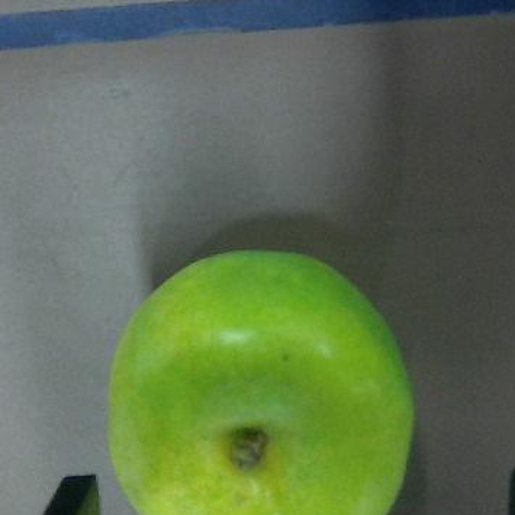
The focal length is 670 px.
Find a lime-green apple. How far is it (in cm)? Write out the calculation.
Position in the image: (261, 409)
Edges: (110, 413), (412, 413)
Apparent size = 412 - 110 = 302 px
True size ≈ 7.5 cm
Depth = focal length · true size / apparent size = 670 · 7.5 / 302 = 16.6 cm
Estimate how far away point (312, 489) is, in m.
0.158
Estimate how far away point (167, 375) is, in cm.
15.9
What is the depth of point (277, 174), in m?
0.204
